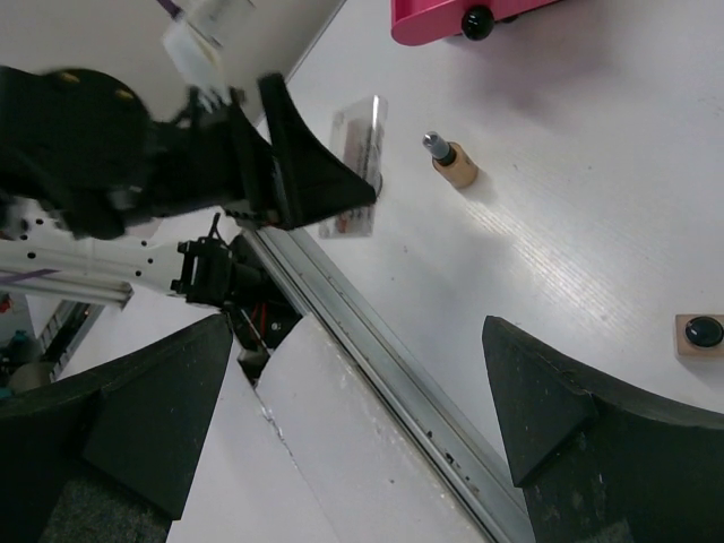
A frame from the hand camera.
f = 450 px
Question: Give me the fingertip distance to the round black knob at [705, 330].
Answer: 283 mm.

